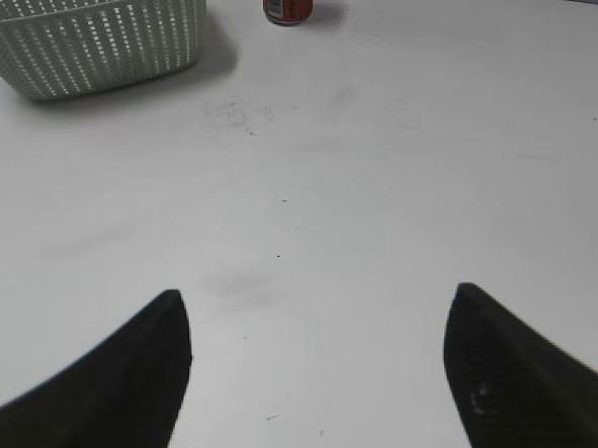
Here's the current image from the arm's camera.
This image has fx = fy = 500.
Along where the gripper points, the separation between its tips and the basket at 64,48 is 34cm.
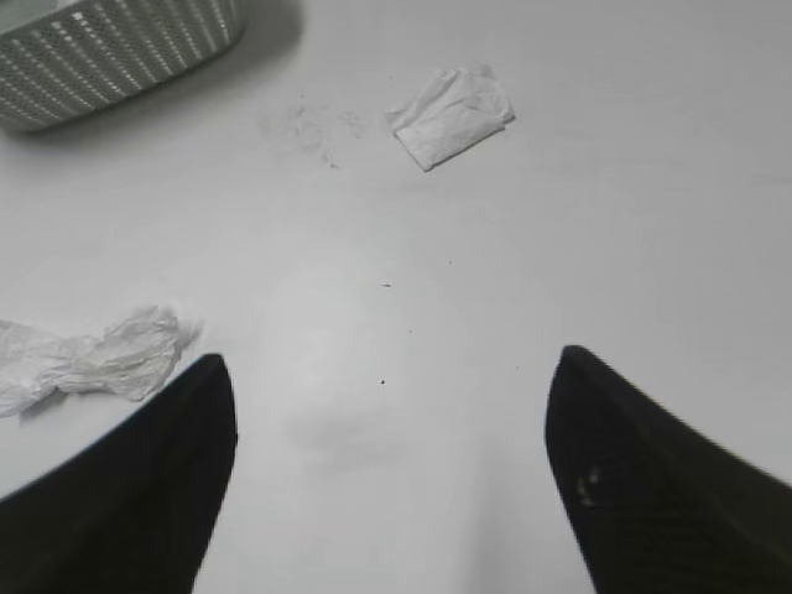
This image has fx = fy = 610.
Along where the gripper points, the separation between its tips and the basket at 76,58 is 25cm.
